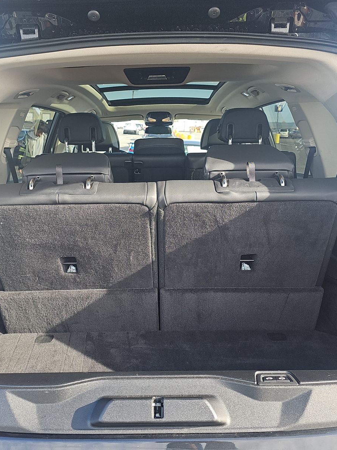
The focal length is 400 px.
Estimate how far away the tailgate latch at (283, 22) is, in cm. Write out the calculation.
Edges: (281, 10), (281, 34)
Real size ~ 5.0 cm
Apparent size = 34 - 10 = 24 px
Depth = focal length * real size / apparent size = 400 * 5.0 / 24 = 83.3 cm
